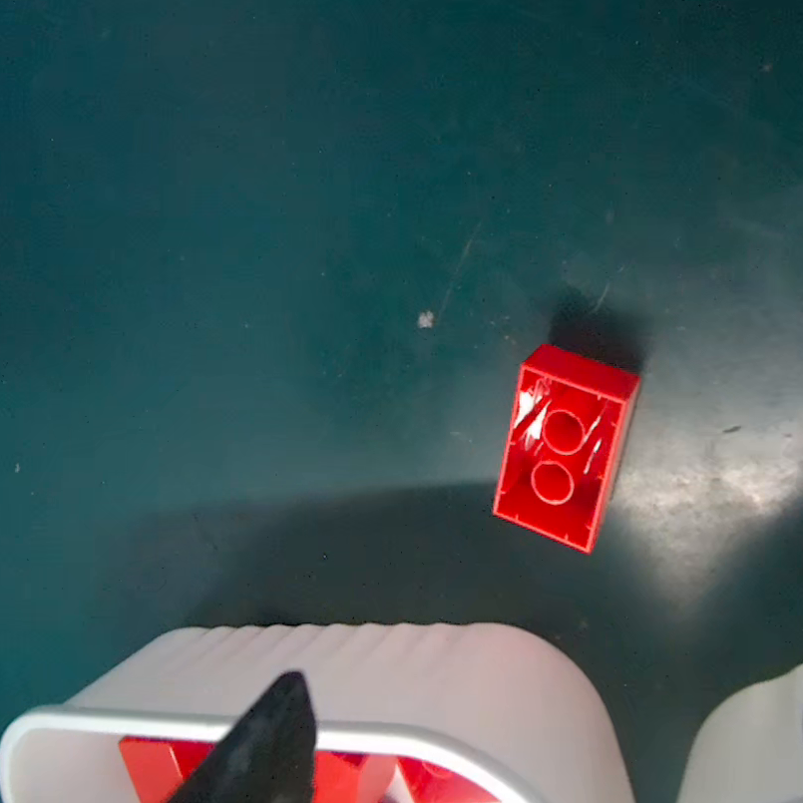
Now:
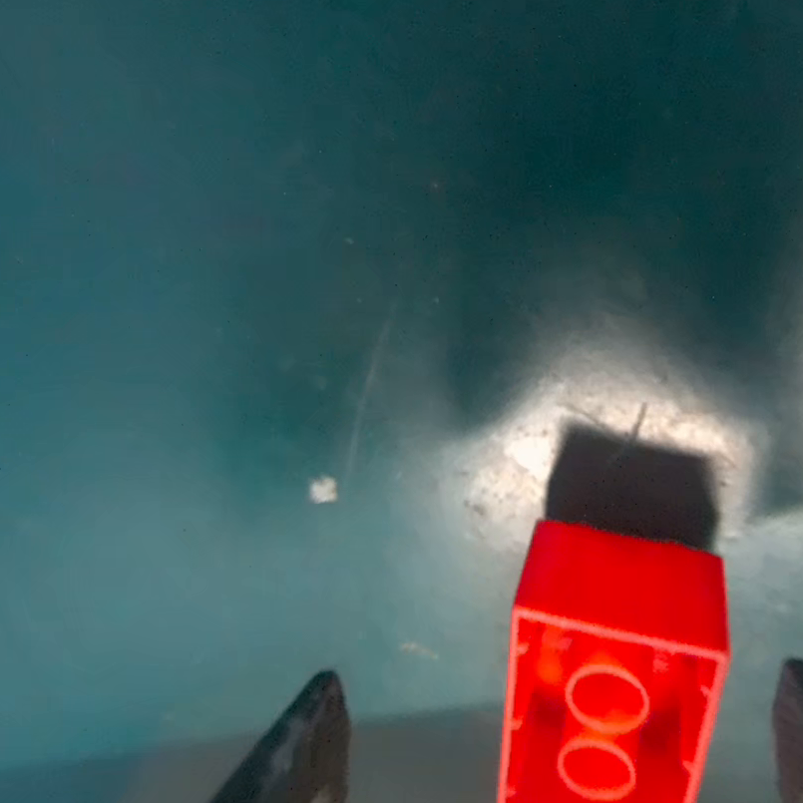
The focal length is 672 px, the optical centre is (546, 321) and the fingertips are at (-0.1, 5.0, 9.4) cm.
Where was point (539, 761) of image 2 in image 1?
[521, 474]
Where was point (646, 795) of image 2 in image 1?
[577, 501]
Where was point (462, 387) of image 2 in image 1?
[513, 263]
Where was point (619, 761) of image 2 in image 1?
[565, 476]
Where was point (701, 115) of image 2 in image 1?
[650, 130]
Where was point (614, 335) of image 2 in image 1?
[596, 240]
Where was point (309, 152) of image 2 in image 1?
[456, 124]
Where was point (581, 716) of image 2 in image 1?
[548, 443]
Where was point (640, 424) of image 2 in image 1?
[605, 293]
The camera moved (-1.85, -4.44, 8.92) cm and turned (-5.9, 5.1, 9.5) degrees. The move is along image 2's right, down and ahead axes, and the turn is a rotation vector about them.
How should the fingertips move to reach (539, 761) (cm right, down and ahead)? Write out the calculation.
Same point in image 1: (521, 474)
Lens distortion: small
Without the rotation = (521, 474) rotated by (5.9, -5.1, -9.5) degrees = (482, 410)
Parallax in y = 410 − 761 = -351 px
Pixels from centre = 410 − 321 = 89 px
Depth = (focal length × move down − pixels from centre × move ahead) ÷ parallax = (672 × (-4.44) − 89 × 8.92) ÷ (-351) = (-2983.68 − 793.88) ÷ (-351) = -3777.56 ÷ (-351) = 10.8 cm
Right of the camera ≈ -0.1 cm
Down from the camera ≈ 6.7 cm
Offset = (right, down, depth) − fingertips = (-0.1, 6.7, 10.8) − (-0.1, 5.0, 9.4) = (0.0, 1.7, 1.4) cm
Between the fingers? no
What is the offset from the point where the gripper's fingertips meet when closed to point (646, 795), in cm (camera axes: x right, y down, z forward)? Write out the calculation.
Same point in image 1: (577, 501)
Lens distortion: small
Without the rotation = (577, 501) rotated by (5.9, -5.1, -9.5) degrees = (540, 426)
Parallax in y = 426 − 795 = -369 px
Pixels from centre = 426 − 321 = 105 px
Depth = (focal length × move down − pixels from centre × move ahead) ÷ parallax = (672 × (-4.44) − 105 × 8.92) ÷ (-369) = (-2983.68 − 936.6) ÷ (-369) = -3920.28 ÷ (-369) = 10.6 cm
Right of the camera ≈ 1.6 cm
Down from the camera ≈ 7.0 cm
Offset = (right, down, depth) − fingertips = (1.6, 7.0, 10.6) − (-0.1, 5.0, 9.4) = (1.7, 2.0, 1.2) cm
Between the fingers? no
